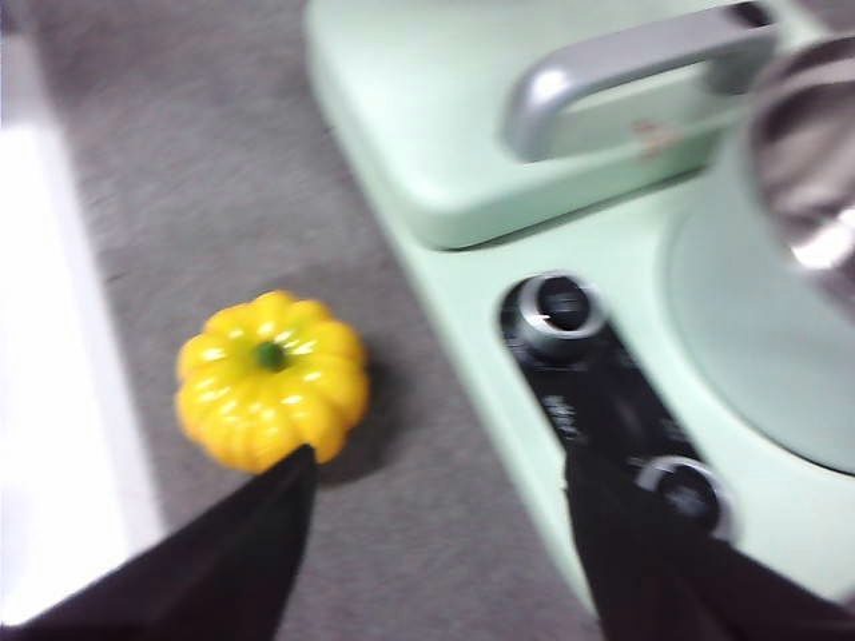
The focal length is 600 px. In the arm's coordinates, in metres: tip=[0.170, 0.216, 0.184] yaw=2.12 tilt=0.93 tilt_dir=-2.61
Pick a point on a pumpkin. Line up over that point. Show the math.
Pumpkin: pixel (271, 374)
Where the gripper would land: (427, 587)
Offset right in the picture ≈ -0.067 m
Offset up in the picture ≈ 0.073 m
Picture right, in the arm's axes = (cos(yaw), sin(yaw)) = (cos(2.12), sin(2.12)) = (-0.522, 0.853)
Picture up, in the arm's axes = (-sin(yaw), cos(yaw)) = (-0.853, -0.522)
Move = offset right × picture right + offset up × picture up = -0.067 × (-0.522, 0.853) + 0.073 × (-0.853, -0.522) = (-0.027, -0.095) m
New position = tip + move = (0.170, 0.216) + (-0.027, -0.095) = (0.143, 0.121) m
Distance to move = √((-0.027)² + (-0.095)²) = 0.099 m
Lined up already (within 0.02 m)? 0.099 ≥ 0.02, so no
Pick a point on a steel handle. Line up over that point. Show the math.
Steel handle: pixel (735, 36)
Where the gripper would land: (427, 587)
Offset right in the picture ≈ 0.124 m
Offset up in the picture ≈ 0.197 m
Picture right, in the arm's axes = (cos(yaw), sin(yaw)) = (cos(2.12), sin(2.12)) = (-0.522, 0.853)
Picture up, in the arm's axes = (-sin(yaw), cos(yaw)) = (-0.853, -0.522)
Move = offset right × picture right + offset up × picture up = 0.124 × (-0.522, 0.853) + 0.197 × (-0.853, -0.522) = (-0.233, 0.003) m
New position = tip + move = (0.170, 0.216) + (-0.233, 0.003) = (-0.063, 0.219) m
Distance to move = √((-0.233)² + 0.003²) = 0.233 m
Lined up already (within 0.02 m)? 0.233 ≥ 0.02, so no
